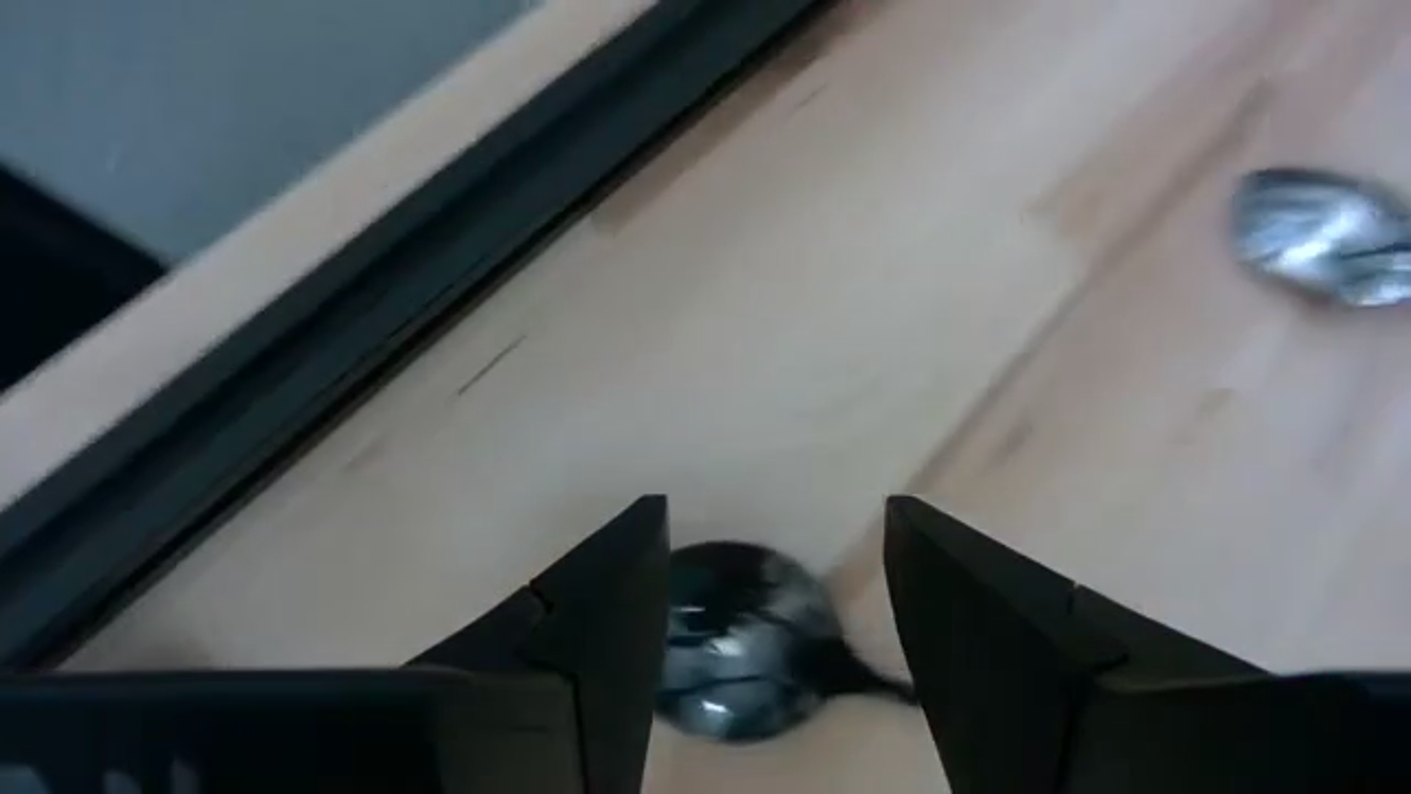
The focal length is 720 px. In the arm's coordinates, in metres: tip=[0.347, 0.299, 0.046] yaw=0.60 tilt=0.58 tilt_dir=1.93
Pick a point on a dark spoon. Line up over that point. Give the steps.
Dark spoon: pixel (728, 640)
Going straight down, the gripper lands at: (738, 535)
Offset right in the picture ≈ -0.004 m
Offset up in the picture ≈ -0.019 m
Picture right, in the arm's axes = (cos(yaw), sin(yaw)) = (cos(0.60), sin(0.60)) = (0.825, 0.565)
Picture up, in the arm's axes = (-sin(yaw), cos(yaw)) = (-0.565, 0.825)
Move = offset right × picture right + offset up × picture up = -0.004 × (0.825, 0.565) + (-0.019) × (-0.565, 0.825) = (0.007, -0.018) m
Target = tip + move = (0.347, 0.299) + (0.007, -0.018) = (0.354, 0.281) m
Length of the move = √(0.007² + (-0.018)²) = 0.019 m
Lined up to begin with (within 0.02 m)? 0.019 < 0.02, so yes
